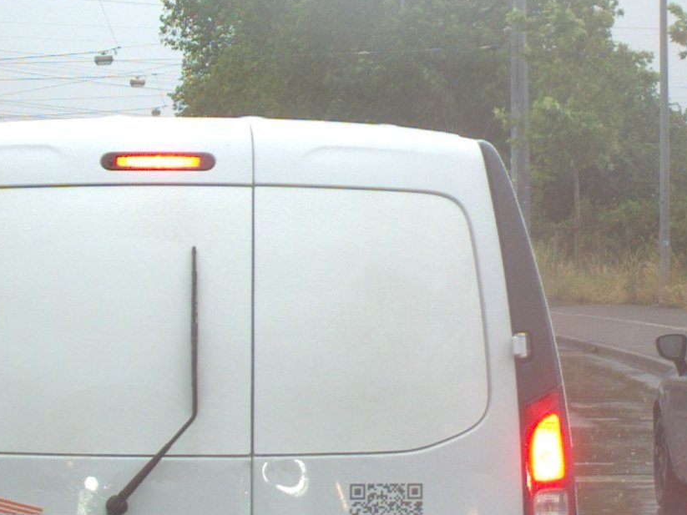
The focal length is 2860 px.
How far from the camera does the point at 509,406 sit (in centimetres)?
585

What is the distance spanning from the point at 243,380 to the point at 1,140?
70 cm

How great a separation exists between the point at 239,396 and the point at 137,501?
0.30 m

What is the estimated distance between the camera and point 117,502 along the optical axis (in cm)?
575

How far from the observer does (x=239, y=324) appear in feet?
19.0

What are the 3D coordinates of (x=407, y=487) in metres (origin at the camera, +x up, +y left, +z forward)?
(-0.46, -0.13, 5.80)

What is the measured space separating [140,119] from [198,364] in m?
0.51

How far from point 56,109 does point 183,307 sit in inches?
18.7

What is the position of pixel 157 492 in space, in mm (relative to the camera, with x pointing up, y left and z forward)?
(-469, 375, 5755)

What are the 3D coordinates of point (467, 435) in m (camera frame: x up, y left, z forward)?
(-0.36, -0.25, 5.82)

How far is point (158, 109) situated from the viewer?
577 centimetres

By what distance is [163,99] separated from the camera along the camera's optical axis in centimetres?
577

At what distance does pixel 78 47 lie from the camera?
578 centimetres

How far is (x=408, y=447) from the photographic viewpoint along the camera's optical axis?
19.0 feet

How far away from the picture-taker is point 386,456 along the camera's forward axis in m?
5.79

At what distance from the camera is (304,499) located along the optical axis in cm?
577

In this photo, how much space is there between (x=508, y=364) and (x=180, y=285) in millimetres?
692
